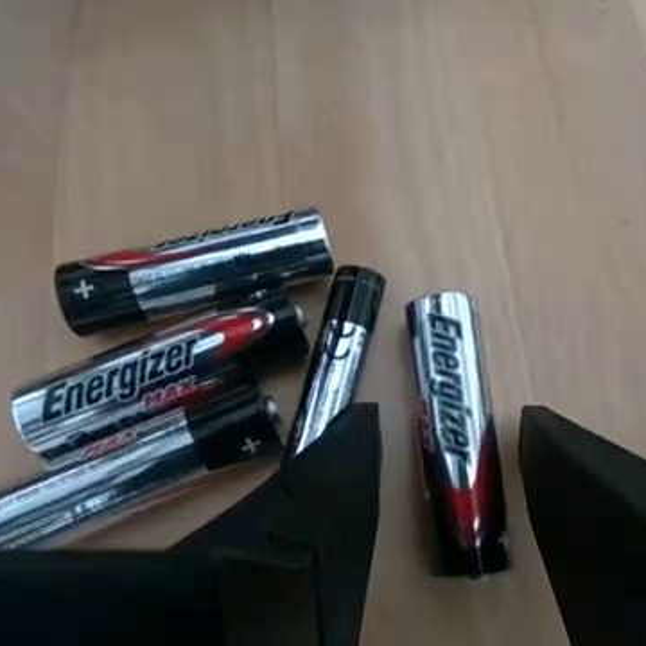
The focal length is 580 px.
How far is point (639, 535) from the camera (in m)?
0.06
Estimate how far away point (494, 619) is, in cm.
10.1
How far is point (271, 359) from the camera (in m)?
0.11
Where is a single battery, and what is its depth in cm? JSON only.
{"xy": [453, 422], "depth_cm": 10.2}
